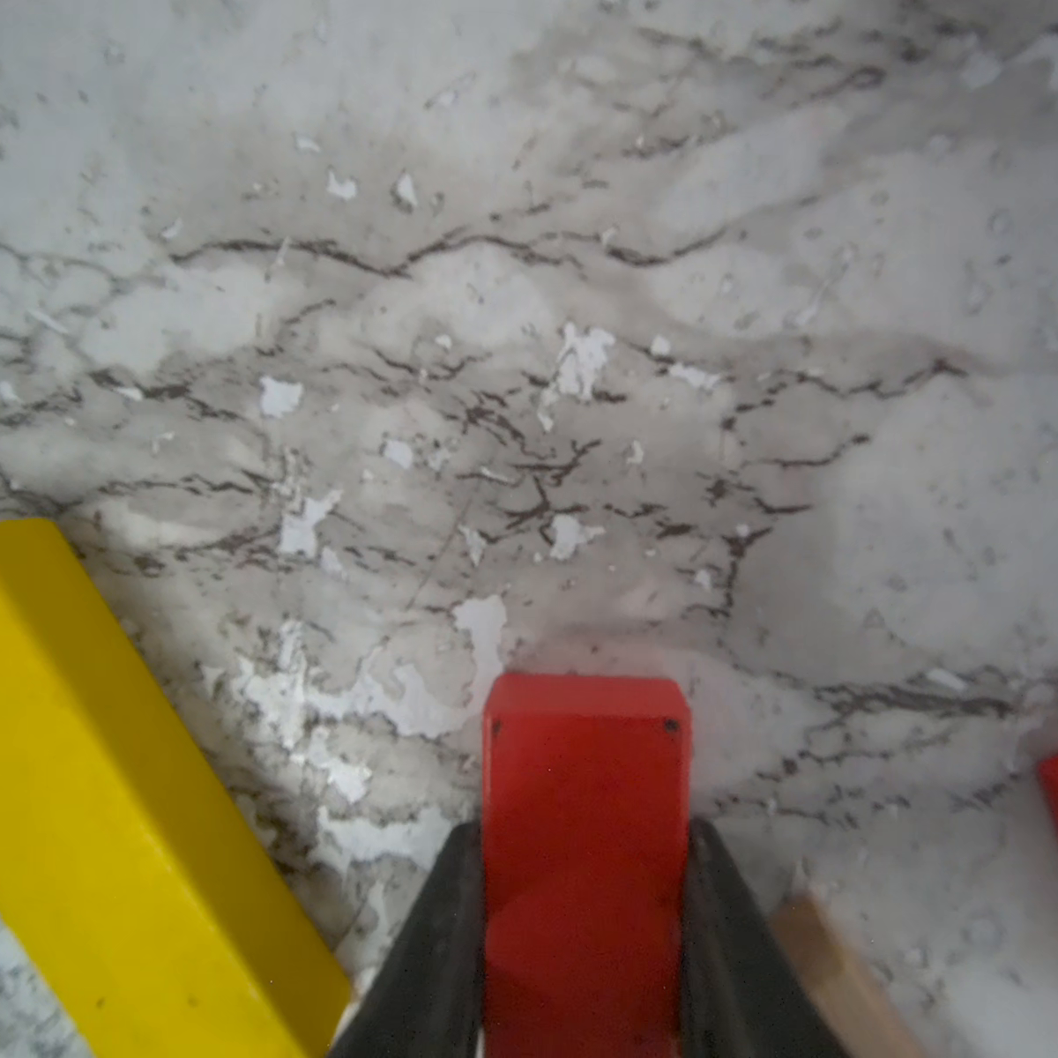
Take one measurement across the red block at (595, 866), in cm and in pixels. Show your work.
Real size ≈ 2.7 cm
Edge pixels: (485, 865), (684, 867)
Size in the image = sqrt((684 - 485)^2 + (867 - 865)^2) = 199 px
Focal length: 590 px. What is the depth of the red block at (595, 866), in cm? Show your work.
Depth = focal length * real size / size in the image = 590 * 2.7 / 199 = 8.0 cm
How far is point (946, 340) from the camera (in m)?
0.091
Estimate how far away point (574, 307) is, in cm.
9.2
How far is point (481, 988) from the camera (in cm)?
8.6
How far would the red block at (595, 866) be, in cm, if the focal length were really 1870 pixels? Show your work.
Depth = focal length * real size / size in the image = 1870 * 2.7 / 199 = 25.4 cm
